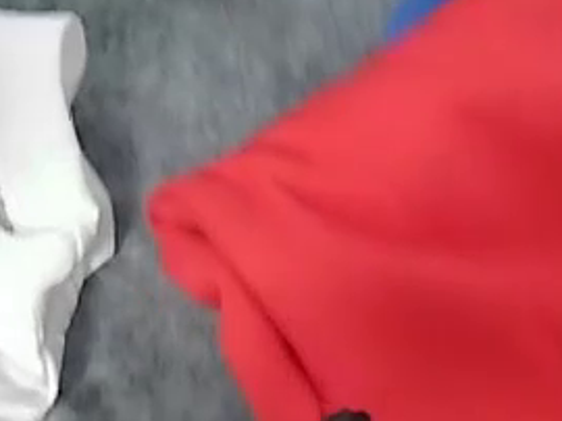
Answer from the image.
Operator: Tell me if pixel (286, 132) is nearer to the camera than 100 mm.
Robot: no
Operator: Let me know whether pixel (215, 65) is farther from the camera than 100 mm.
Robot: yes
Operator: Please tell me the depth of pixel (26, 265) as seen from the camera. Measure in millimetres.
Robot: Somewhere near 227 mm.
